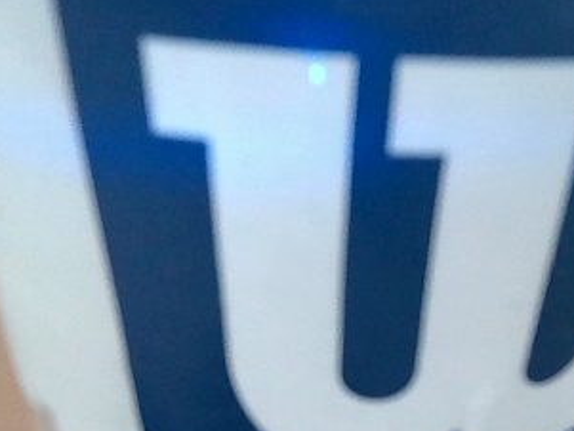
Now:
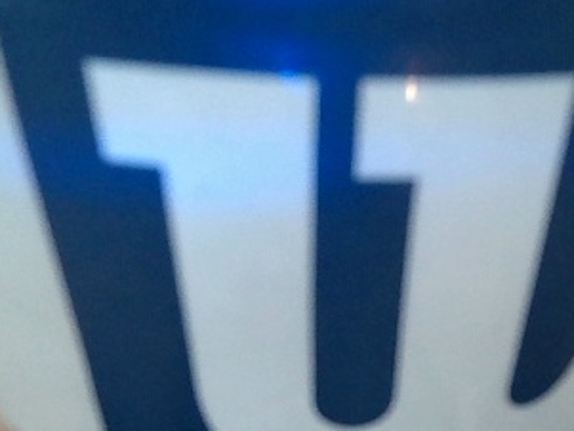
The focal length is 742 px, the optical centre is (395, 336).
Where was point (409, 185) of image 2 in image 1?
moved
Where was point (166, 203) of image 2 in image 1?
moved
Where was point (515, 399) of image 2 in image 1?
moved
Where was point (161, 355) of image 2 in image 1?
moved
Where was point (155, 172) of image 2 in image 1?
moved
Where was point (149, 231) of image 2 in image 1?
moved
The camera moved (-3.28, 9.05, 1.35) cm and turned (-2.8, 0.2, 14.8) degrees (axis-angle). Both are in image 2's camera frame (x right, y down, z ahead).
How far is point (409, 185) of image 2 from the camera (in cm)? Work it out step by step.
Match in image 1: it moved, so can't triangulate
Estimated depth ≈ 4.8 cm
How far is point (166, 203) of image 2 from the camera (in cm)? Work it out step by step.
Match in image 1: it moved, so can't triangulate
Estimated depth ≈ 4.7 cm
